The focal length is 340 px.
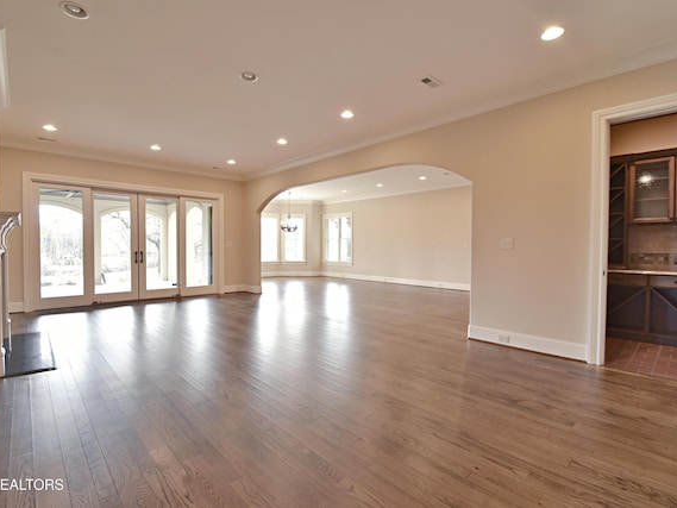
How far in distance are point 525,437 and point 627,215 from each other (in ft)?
13.7

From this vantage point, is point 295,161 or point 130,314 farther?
point 295,161

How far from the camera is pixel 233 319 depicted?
5.57m

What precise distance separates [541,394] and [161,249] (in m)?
7.59

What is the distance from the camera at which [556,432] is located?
224 cm

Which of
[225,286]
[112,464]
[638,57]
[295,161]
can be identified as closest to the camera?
[112,464]

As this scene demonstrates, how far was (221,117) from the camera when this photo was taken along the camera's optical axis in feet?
15.5

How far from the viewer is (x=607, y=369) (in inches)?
134

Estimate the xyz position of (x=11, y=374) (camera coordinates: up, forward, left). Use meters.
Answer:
(-1.12, 3.14, 3.05)

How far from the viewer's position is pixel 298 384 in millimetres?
2973

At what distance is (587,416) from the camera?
245 cm

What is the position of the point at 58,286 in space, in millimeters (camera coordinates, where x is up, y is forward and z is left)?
(-606, 6382, 5287)

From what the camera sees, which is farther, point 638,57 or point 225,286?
point 225,286

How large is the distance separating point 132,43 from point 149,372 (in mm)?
3000

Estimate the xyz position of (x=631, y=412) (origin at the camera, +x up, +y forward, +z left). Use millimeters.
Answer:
(-1176, 2534, -2177)

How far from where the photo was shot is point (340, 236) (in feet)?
42.2

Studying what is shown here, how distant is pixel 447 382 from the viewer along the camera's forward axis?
10.0ft

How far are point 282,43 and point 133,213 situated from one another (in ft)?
19.1

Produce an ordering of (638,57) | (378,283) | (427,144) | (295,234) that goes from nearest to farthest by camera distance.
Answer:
(638,57), (427,144), (378,283), (295,234)

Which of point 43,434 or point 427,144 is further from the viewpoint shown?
point 427,144

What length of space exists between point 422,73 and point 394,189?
22.6 feet

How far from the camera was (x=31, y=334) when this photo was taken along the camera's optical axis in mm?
4537

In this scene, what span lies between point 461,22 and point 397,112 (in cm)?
182
